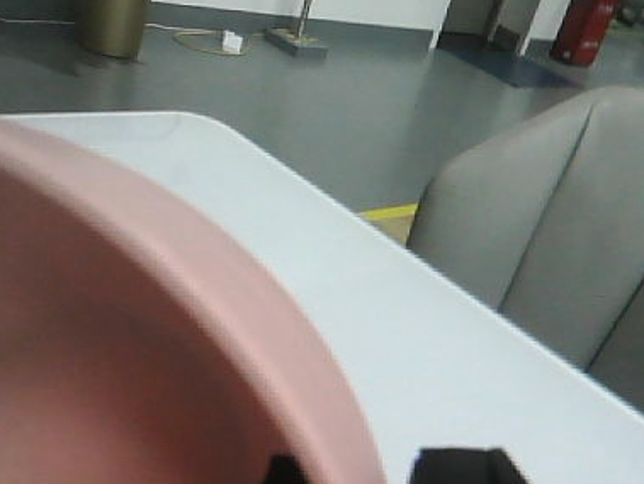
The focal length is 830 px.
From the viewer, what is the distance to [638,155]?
864 millimetres

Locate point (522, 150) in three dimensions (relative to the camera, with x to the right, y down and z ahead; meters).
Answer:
(0.214, -0.098, 0.884)

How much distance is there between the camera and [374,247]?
726mm

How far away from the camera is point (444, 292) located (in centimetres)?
68.6

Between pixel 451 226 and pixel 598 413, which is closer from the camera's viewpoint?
pixel 598 413

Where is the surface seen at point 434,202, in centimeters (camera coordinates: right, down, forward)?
(12.0, -4.2, 88.9)

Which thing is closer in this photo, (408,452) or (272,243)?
(408,452)

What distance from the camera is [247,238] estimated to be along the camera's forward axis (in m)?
0.677

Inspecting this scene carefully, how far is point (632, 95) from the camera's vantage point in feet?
2.920

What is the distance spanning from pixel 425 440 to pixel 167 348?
0.395m

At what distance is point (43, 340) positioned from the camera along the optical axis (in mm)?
147

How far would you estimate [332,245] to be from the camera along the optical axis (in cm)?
70.9

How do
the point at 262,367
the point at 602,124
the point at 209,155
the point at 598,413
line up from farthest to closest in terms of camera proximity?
1. the point at 602,124
2. the point at 209,155
3. the point at 598,413
4. the point at 262,367

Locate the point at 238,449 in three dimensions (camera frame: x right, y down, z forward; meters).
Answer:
(-0.013, 0.034, 0.134)

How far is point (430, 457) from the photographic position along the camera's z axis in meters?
0.110

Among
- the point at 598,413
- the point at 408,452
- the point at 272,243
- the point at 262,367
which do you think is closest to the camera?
the point at 262,367

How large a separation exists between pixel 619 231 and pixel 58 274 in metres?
0.820

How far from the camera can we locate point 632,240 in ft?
2.849

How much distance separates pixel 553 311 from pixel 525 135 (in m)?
0.196

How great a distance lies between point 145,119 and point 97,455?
2.331 ft

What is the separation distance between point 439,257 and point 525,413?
1.166ft

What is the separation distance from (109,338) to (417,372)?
448 mm

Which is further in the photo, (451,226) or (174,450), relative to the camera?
(451,226)
